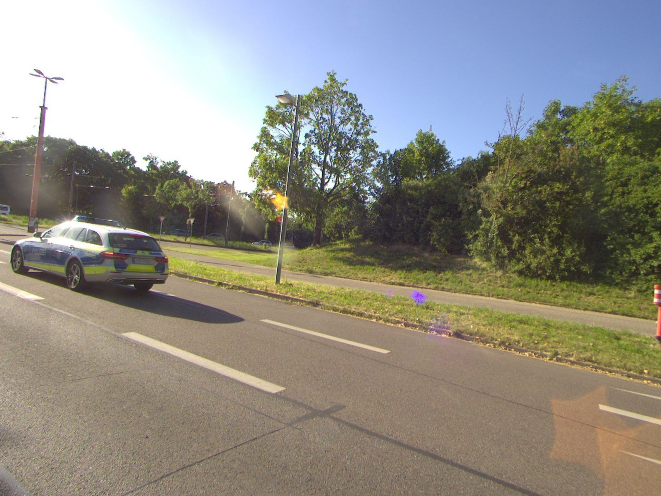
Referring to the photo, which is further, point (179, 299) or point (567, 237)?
point (567, 237)

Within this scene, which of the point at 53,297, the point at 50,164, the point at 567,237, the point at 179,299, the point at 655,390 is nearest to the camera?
the point at 655,390

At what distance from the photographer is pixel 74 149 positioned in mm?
69581

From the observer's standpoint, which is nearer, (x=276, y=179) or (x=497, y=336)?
(x=497, y=336)

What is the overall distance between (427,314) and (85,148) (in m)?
76.5

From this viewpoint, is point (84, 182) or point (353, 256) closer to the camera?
point (353, 256)

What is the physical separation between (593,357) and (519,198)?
11.8m

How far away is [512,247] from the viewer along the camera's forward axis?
18240 mm

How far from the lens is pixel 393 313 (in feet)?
34.4

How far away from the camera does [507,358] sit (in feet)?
25.1

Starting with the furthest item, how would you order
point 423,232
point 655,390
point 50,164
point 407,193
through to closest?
point 50,164 → point 407,193 → point 423,232 → point 655,390

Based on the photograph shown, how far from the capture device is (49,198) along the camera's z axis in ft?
222

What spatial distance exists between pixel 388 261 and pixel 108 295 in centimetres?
1477

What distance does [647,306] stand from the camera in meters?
13.9

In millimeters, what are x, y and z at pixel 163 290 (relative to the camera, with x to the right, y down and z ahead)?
(-4121, 1024, 10097)

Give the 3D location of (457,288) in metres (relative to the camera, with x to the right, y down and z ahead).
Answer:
(5.17, 1.60, 16.50)

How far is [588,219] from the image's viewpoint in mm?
17135

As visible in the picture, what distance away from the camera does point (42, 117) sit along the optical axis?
3421cm

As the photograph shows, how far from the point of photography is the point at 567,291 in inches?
618

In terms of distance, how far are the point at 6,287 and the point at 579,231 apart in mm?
19280

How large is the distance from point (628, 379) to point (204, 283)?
465 inches

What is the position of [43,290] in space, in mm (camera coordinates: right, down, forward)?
(-6221, 892, 8872)

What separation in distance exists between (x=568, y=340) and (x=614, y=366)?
1217 mm
